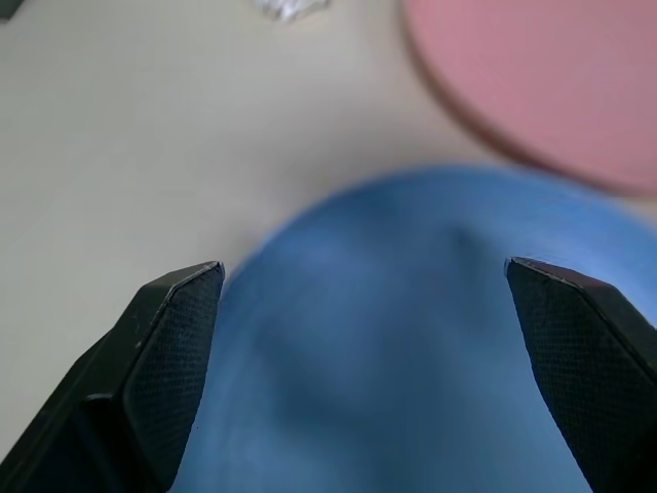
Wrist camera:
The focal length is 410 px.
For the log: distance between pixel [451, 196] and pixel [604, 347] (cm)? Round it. Straight line: 9cm.
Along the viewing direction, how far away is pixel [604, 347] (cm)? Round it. 6cm or so.
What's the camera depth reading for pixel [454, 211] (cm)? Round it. Roughly 15cm from the viewpoint.
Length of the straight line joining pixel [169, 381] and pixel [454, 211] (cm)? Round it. Around 12cm.
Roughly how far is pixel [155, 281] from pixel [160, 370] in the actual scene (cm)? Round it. Roughly 2cm.
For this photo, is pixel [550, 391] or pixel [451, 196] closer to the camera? Pixel [550, 391] is nearer.
